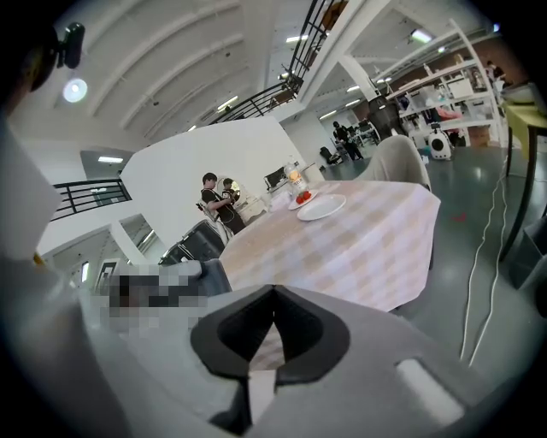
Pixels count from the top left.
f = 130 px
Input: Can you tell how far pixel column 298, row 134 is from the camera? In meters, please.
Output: 4.55 m
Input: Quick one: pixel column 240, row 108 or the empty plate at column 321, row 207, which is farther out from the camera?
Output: pixel column 240, row 108
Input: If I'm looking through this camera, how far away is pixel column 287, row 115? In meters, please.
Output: 3.64 m
